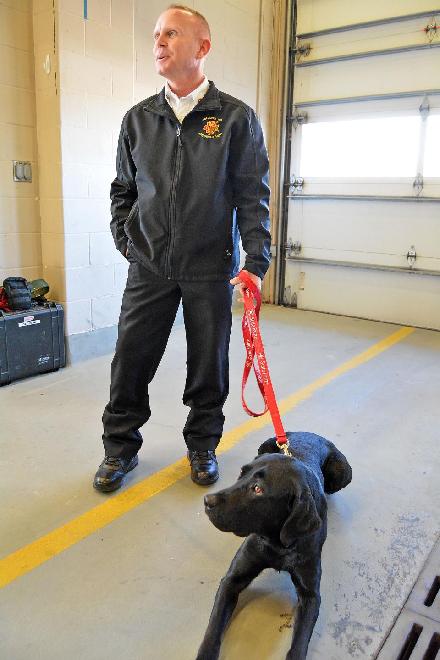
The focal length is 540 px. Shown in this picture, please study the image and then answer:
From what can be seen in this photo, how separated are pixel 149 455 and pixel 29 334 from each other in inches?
58.2

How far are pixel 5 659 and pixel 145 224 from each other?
1556 mm

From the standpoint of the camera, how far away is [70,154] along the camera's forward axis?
3.78m

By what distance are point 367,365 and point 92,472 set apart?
8.22ft

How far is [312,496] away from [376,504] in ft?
2.84

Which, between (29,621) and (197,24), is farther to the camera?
(197,24)

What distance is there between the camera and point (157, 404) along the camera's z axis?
10.8ft

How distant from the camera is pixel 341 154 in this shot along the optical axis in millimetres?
5773

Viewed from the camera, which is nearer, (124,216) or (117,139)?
(124,216)

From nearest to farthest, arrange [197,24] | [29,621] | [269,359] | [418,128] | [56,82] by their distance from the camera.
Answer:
[29,621], [197,24], [56,82], [269,359], [418,128]

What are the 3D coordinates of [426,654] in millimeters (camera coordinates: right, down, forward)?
(583, 915, 1511)

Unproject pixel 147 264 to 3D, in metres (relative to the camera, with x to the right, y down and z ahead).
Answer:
(-0.30, -0.27, 2.23)

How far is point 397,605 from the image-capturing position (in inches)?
67.6

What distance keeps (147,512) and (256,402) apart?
1.40 m

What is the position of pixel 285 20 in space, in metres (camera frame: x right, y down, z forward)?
(0.73, -3.45, 5.96)

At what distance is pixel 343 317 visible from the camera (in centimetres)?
597

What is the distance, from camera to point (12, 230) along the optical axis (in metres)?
3.82

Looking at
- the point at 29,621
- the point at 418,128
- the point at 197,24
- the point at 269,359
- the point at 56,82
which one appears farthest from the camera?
the point at 418,128

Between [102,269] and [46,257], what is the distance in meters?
0.43

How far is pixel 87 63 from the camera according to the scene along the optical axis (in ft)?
12.4

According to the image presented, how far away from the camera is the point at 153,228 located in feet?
7.20

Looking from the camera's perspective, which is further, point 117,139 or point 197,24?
point 117,139

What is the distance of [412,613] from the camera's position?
1685 mm
